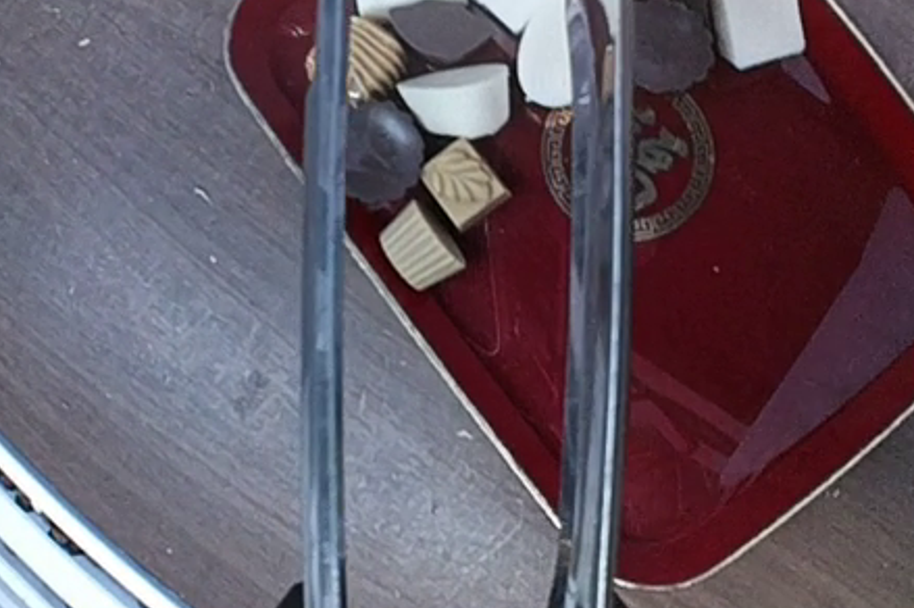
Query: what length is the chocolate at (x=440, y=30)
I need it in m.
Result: 0.030 m.
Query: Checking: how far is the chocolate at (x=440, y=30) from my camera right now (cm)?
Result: 21.3 cm.
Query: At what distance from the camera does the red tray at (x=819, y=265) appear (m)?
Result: 0.205 m.
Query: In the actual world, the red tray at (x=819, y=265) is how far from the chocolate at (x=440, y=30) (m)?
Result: 0.143 m.
